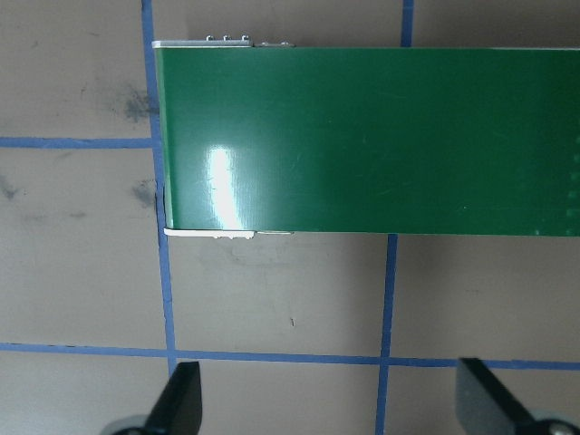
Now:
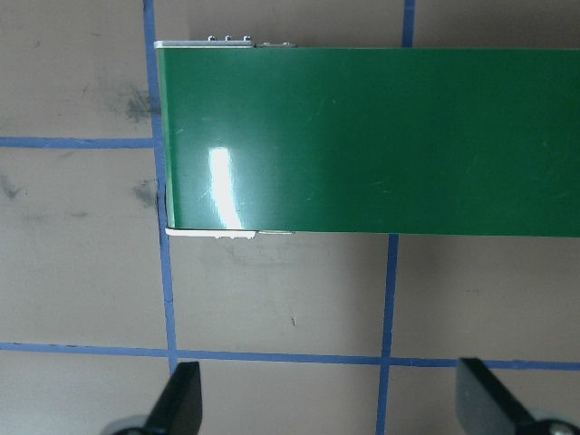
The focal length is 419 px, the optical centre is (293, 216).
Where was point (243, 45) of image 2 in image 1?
[241, 45]
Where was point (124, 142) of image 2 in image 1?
[123, 142]
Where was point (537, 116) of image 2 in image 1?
[536, 116]
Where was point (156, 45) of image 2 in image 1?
[154, 45]
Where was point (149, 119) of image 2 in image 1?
[147, 119]
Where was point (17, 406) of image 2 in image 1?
[16, 406]
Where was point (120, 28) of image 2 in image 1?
[118, 28]
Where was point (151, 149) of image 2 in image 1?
[150, 150]
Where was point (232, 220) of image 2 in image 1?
[231, 220]
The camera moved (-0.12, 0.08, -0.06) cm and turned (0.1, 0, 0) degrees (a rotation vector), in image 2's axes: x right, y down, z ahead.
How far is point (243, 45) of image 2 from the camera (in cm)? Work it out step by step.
Match in image 1: (241, 45)
Lens distortion: small
With the camera's turn undone = (241, 45) rotated by (-0.1, 0, 0) degrees = (241, 46)
Disparity in x = 241 - 243 = -2 px, too small to triangulate
Depth: about 33.4 cm
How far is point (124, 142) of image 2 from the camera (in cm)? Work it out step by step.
Match in image 1: (123, 142)
Lens distortion: small
With the camera's turn undone = (123, 142) rotated by (-0.1, 0, 0) degrees = (123, 143)
Disparity in x = 123 - 124 = -1 px, too small to triangulate
Depth: about 42.6 cm
